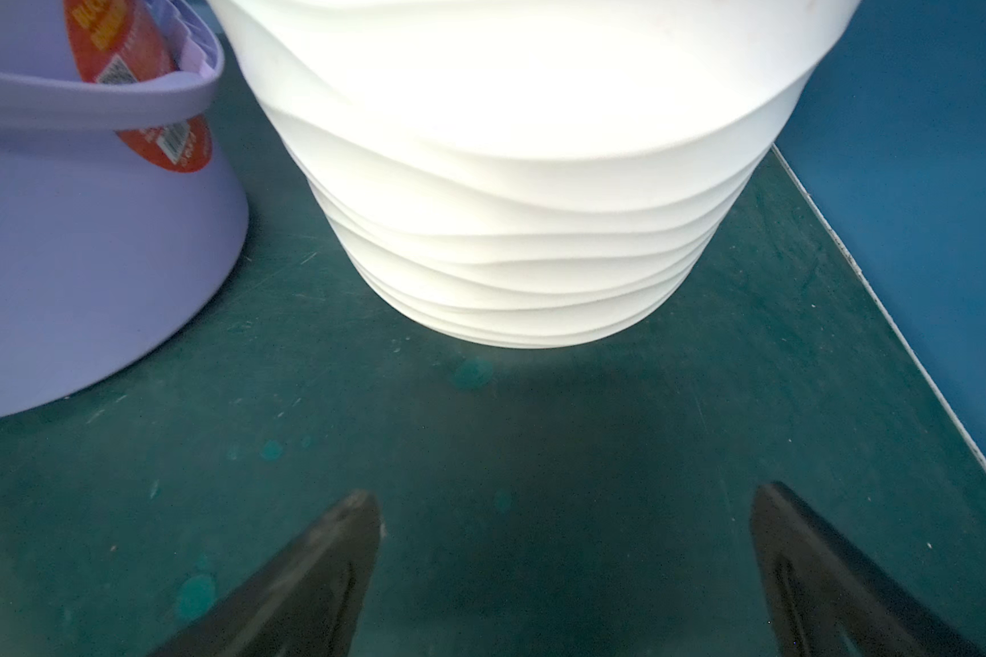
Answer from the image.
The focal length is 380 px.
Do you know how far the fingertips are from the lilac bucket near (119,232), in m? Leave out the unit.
0.193
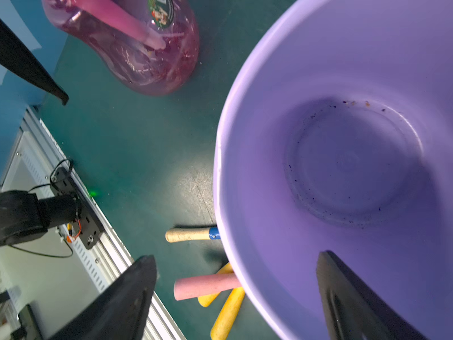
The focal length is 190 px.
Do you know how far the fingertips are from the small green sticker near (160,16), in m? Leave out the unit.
0.249
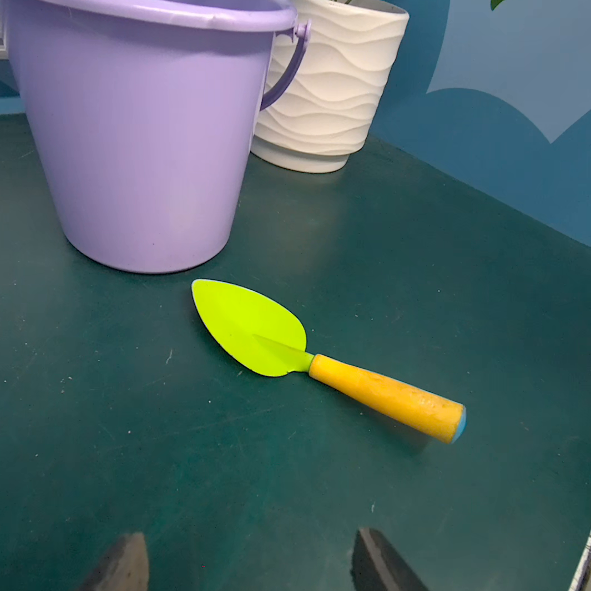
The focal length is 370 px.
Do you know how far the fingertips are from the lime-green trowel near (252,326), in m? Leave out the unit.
0.187
